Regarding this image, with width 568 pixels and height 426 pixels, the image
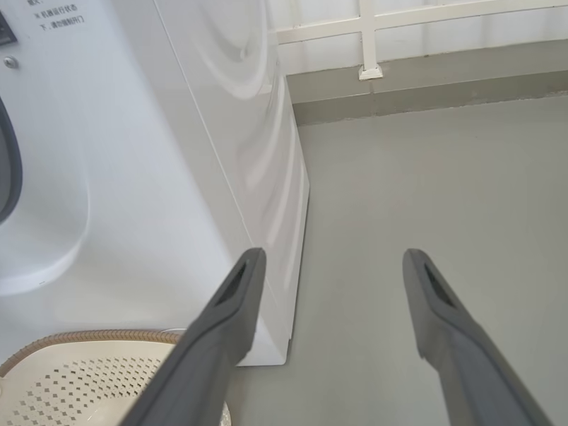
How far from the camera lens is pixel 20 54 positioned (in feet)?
0.830

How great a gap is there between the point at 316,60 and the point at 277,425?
1119 mm

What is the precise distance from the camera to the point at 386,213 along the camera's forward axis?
2.341 feet

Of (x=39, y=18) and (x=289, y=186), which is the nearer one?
(x=39, y=18)

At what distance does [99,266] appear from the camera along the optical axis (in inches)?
14.53

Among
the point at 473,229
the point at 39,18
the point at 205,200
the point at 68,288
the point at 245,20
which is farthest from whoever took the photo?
the point at 473,229

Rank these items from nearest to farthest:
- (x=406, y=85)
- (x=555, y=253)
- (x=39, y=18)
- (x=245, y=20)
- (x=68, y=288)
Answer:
(x=39, y=18), (x=68, y=288), (x=245, y=20), (x=555, y=253), (x=406, y=85)

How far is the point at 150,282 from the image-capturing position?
37.9 centimetres

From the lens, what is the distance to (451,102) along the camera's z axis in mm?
992

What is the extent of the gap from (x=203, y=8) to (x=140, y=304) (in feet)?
1.031

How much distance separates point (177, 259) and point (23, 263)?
0.196m

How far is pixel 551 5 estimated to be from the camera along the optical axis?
92.0 centimetres

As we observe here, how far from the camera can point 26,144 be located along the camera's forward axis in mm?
305

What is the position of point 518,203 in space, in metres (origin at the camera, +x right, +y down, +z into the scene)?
(0.466, -0.021, 0.646)

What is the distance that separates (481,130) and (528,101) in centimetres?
21.0

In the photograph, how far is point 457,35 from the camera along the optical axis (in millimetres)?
1140

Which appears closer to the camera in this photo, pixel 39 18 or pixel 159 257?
pixel 39 18

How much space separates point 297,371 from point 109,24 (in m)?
0.459

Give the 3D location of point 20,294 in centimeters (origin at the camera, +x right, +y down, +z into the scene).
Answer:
(-30.3, 9.5, 42.1)

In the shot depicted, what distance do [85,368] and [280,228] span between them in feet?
1.081

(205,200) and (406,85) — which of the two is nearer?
(205,200)

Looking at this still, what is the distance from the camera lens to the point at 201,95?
30.6 centimetres

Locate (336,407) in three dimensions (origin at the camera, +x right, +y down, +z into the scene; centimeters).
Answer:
(6.9, 26.1, 44.6)
